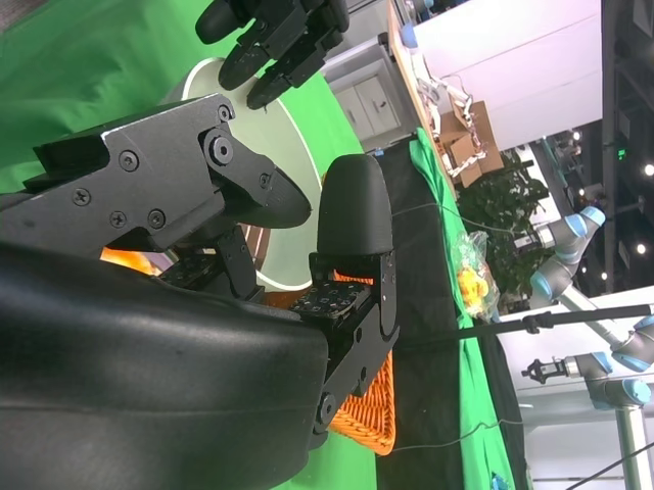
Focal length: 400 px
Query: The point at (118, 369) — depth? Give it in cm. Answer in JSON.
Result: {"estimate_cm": 6.2}
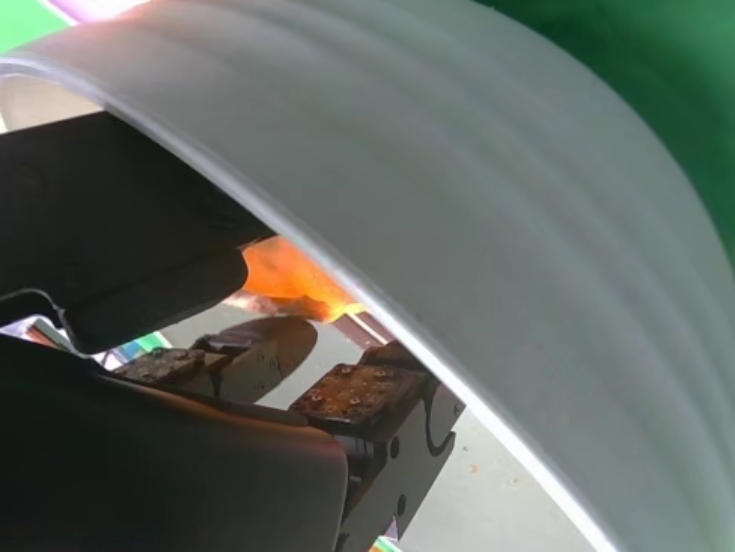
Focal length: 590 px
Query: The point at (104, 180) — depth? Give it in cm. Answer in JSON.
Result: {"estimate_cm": 9.7}
